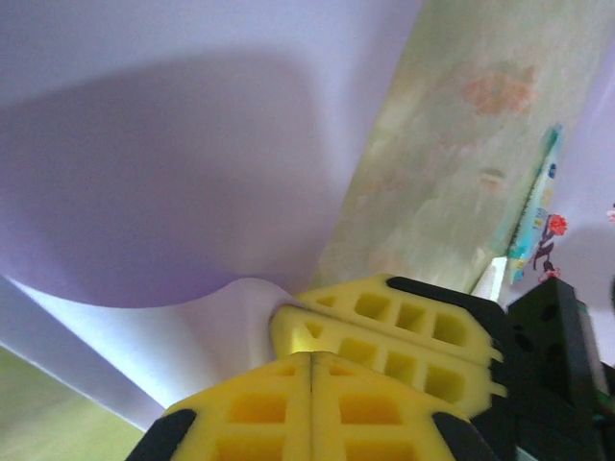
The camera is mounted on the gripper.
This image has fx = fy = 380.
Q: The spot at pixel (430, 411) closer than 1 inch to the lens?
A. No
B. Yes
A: A.
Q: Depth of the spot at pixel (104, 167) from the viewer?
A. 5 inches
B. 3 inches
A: B.
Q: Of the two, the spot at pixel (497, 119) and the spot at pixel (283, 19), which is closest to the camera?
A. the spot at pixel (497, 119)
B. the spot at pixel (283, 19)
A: B.
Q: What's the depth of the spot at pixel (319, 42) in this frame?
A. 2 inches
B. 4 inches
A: B.
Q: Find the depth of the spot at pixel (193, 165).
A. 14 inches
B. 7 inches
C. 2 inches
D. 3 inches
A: D.
